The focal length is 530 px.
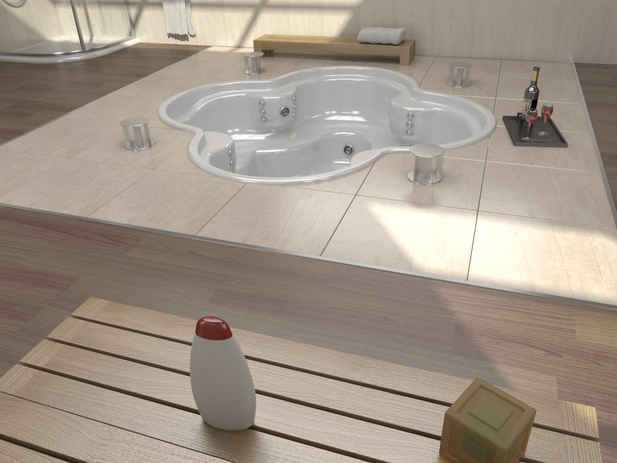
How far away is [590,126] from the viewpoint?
2.86 meters

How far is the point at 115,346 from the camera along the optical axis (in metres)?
1.32

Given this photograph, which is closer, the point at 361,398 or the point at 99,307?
the point at 361,398

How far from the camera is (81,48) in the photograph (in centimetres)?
456

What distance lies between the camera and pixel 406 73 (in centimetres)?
387

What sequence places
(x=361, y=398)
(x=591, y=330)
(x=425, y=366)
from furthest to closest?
1. (x=591, y=330)
2. (x=425, y=366)
3. (x=361, y=398)

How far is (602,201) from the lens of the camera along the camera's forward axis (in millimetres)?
2155

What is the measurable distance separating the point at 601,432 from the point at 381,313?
628mm

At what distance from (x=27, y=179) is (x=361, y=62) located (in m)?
2.65

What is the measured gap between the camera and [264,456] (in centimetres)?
104

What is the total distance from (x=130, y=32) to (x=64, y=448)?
4787 mm

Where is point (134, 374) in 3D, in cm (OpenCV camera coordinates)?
(-40, 33, 124)

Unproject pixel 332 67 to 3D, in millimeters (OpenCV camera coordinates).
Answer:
(179, -1232, 4023)

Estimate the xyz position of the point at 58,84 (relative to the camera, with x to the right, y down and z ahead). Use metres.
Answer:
(-1.84, -1.08, 3.93)

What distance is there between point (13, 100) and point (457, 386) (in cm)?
357

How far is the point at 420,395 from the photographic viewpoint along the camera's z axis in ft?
3.79

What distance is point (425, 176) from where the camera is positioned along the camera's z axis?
7.67 ft

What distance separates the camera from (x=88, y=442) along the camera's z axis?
3.23 feet

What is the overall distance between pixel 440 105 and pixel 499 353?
2265 millimetres

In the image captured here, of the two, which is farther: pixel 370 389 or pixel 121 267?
pixel 121 267

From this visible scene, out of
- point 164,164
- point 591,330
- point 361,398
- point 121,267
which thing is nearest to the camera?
point 361,398

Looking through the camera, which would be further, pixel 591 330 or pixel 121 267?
pixel 121 267

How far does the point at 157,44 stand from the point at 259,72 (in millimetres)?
1565
